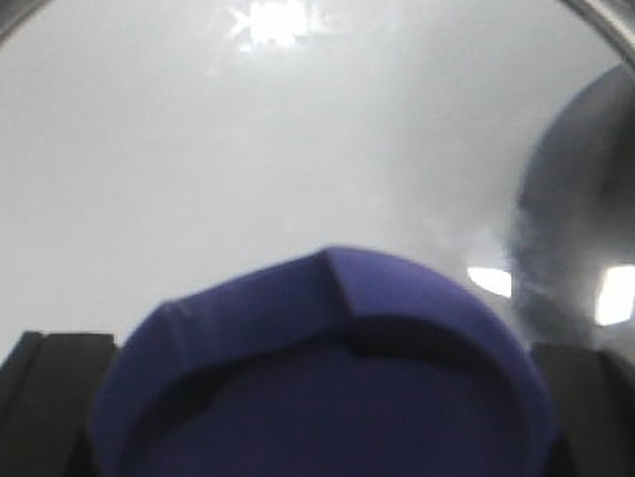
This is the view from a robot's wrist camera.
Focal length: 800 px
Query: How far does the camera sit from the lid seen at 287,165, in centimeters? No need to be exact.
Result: roughly 30 cm
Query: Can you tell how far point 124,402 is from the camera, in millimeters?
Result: roughly 84 mm
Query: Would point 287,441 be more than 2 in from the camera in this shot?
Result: yes
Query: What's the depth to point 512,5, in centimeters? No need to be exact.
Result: roughly 31 cm
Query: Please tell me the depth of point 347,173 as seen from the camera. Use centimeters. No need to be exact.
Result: roughly 30 cm
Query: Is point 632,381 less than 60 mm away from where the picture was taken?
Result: no
